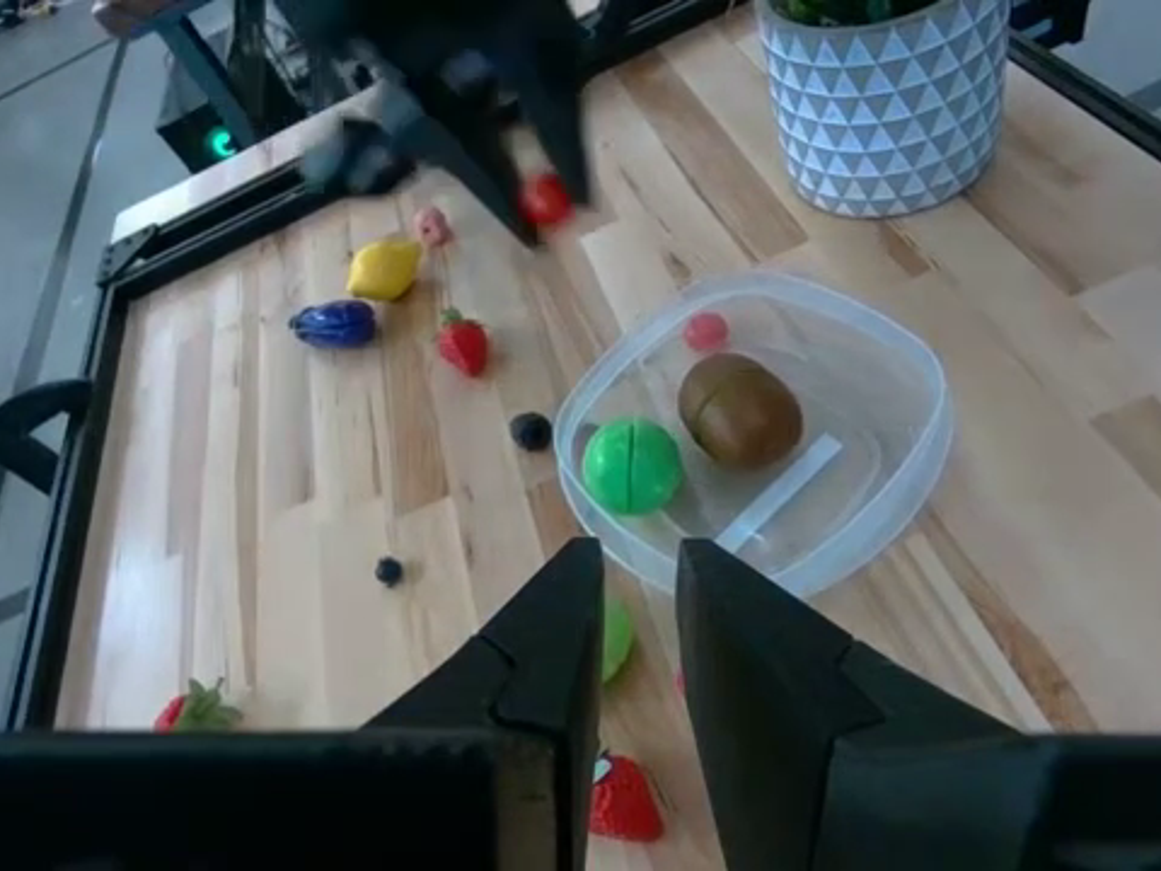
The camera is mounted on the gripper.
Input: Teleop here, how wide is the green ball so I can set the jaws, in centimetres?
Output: I'd put it at 5.0 cm.
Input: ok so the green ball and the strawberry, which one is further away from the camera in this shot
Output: The strawberry is farther.
